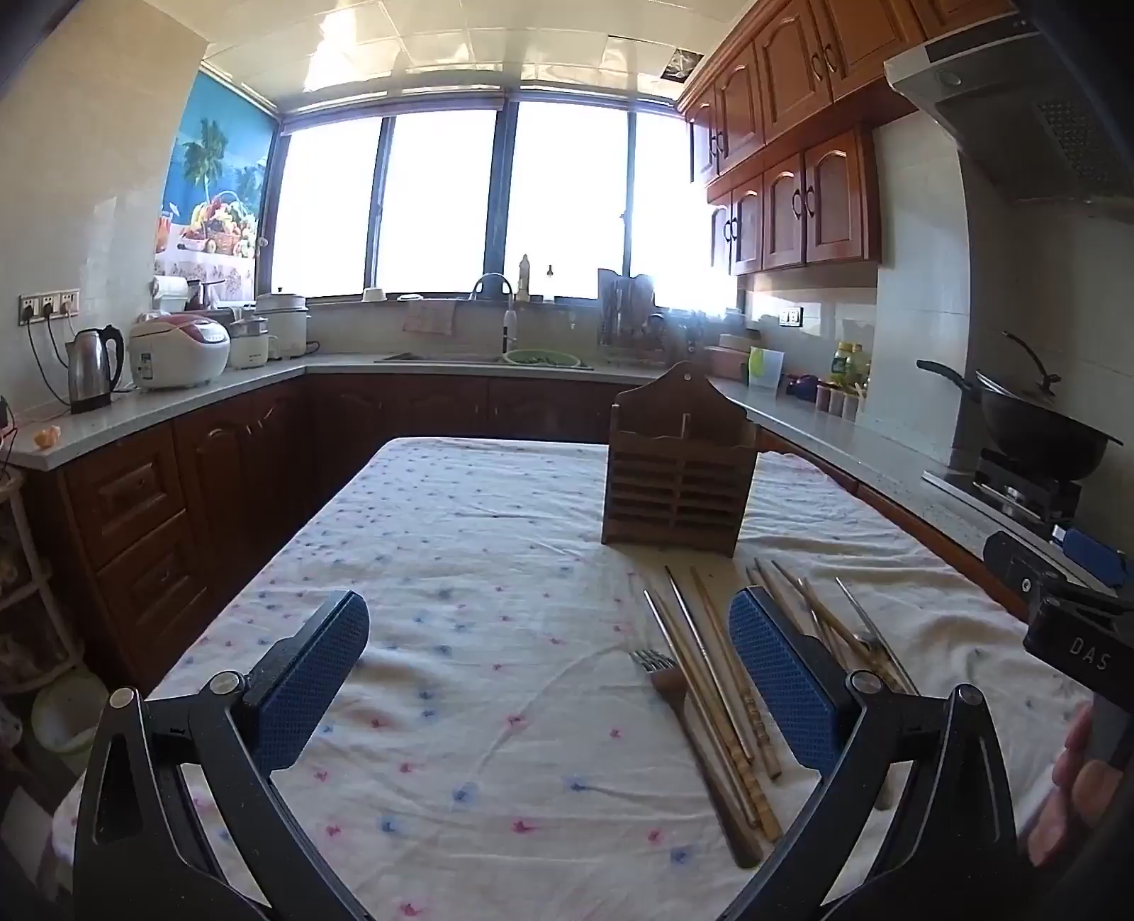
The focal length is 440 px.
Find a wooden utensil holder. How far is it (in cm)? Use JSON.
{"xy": [682, 445], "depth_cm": 39.5}
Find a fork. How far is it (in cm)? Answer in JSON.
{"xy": [667, 679], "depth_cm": 24.9}
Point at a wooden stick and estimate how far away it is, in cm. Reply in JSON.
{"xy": [753, 711], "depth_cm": 21.9}
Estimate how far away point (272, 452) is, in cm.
126.2
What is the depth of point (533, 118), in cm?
178.8
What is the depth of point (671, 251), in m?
2.029
